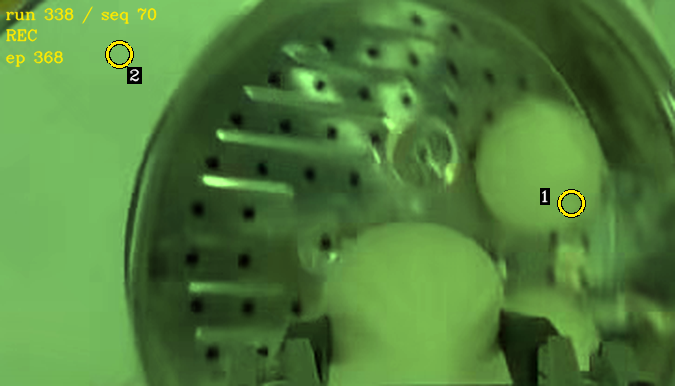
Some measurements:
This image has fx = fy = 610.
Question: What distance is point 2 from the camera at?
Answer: Approximately 43.5 cm.

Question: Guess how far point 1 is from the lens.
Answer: Depth: 32.5 cm.

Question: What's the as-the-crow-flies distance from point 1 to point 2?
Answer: That's roughly 31.5 cm.

